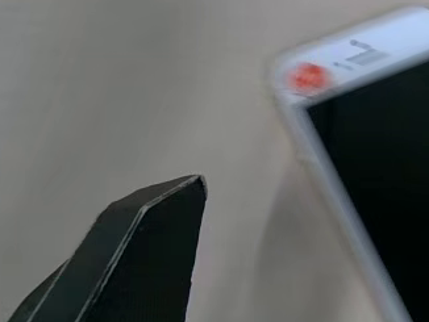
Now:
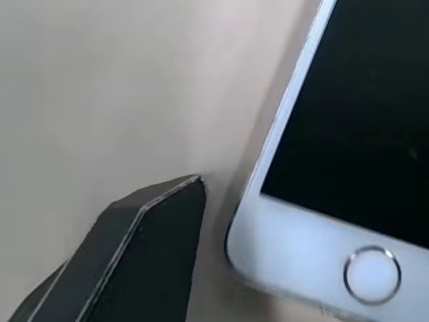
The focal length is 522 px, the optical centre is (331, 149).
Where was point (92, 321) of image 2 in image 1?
on the gripper
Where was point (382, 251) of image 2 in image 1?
moved
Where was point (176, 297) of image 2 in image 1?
on the gripper
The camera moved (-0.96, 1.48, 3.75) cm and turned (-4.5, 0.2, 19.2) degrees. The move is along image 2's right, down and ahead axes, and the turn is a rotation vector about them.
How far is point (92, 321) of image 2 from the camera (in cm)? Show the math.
Same point in image 1: it moves with the camera, so can't triangulate
Estimated depth ≈ 5.9 cm
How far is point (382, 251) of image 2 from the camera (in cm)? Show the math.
Same point in image 1: it moved, so can't triangulate
Estimated depth ≈ 8.9 cm
